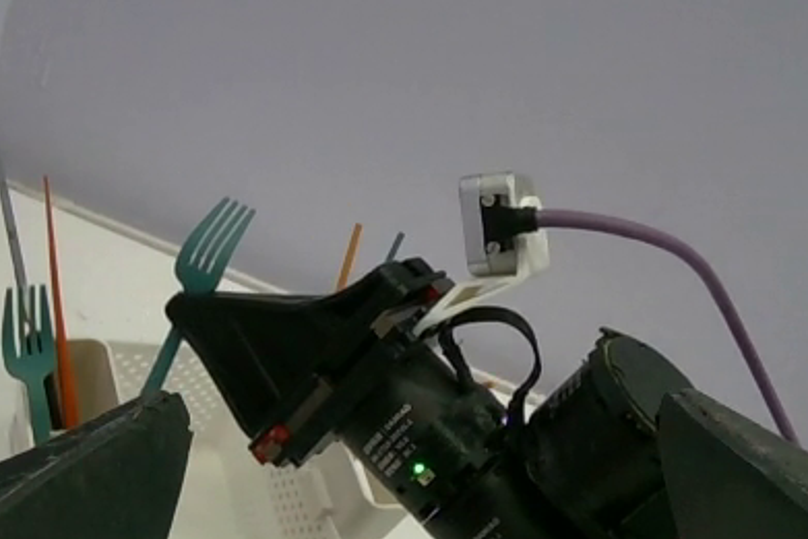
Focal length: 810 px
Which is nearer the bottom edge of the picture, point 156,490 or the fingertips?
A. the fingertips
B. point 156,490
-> B
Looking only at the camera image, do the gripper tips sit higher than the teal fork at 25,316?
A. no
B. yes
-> A
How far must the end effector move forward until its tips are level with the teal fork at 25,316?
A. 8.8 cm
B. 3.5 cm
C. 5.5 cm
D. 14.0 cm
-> D
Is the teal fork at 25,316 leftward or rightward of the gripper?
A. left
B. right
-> A
